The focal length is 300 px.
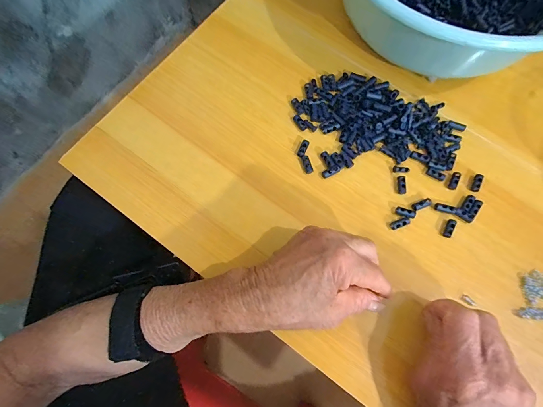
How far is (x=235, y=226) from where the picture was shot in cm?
30.0

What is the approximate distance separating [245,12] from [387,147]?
24.4cm

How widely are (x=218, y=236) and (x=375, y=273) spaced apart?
0.150m

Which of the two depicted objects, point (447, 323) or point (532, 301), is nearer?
point (447, 323)

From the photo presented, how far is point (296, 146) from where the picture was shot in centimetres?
32.8

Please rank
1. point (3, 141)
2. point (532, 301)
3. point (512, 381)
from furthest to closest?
point (3, 141) → point (532, 301) → point (512, 381)

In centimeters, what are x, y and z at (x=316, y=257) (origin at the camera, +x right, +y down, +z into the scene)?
(3.3, 4.0, 22.2)

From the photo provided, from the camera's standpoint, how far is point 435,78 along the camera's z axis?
35.1 centimetres

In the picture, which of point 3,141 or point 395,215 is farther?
point 3,141

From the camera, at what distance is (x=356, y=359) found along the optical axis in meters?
0.264

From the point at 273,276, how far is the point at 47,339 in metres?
0.191

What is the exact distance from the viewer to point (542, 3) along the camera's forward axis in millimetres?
349

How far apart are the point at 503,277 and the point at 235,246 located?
0.259m

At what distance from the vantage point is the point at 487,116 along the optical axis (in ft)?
1.126

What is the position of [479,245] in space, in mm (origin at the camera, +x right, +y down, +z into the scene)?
(204, 41, 296)

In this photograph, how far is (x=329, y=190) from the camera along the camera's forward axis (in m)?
0.316

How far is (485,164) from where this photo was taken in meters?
0.321

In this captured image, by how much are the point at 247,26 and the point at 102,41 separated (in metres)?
0.635

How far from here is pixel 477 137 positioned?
13.01 inches

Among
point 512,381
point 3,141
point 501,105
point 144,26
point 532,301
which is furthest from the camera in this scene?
point 144,26

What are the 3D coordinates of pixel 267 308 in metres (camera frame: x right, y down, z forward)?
(-0.003, 0.077, 0.215)

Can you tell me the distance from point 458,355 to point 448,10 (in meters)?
0.378

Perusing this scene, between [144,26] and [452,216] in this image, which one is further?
[144,26]
